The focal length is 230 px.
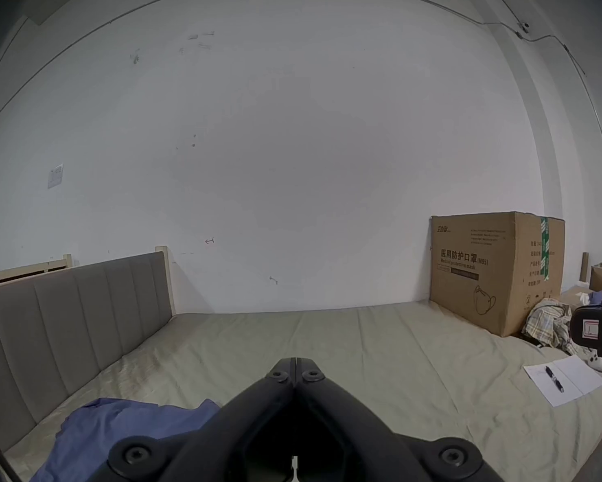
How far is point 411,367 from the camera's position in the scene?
57.2 cm

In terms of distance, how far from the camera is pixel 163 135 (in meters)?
1.119

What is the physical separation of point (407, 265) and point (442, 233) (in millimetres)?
271

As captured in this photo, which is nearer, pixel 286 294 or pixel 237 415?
pixel 237 415

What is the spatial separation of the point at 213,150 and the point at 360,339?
1.164 m

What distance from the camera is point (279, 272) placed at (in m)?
1.181

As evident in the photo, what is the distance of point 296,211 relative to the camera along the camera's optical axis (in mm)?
1174

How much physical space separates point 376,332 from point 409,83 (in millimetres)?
1472

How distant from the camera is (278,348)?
75.5cm

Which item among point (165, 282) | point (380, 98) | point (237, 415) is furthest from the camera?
point (380, 98)

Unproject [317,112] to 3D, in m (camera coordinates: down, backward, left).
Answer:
(-0.710, -1.154, -0.092)

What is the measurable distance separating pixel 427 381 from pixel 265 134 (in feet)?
4.179

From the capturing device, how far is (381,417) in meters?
0.390

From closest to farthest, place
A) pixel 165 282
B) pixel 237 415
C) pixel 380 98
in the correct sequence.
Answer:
pixel 237 415 → pixel 165 282 → pixel 380 98

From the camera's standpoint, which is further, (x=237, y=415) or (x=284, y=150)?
(x=284, y=150)

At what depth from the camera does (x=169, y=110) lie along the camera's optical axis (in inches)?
43.83

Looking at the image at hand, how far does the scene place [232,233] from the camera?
116.3 cm

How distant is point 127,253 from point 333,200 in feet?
4.064

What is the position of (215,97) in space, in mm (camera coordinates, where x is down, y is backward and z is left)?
(-844, -1125, 485)

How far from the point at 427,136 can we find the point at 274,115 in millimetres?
897

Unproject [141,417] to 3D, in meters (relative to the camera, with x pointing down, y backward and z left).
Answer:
(0.394, -0.335, 0.366)

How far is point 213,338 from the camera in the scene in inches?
32.61

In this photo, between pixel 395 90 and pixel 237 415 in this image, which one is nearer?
pixel 237 415
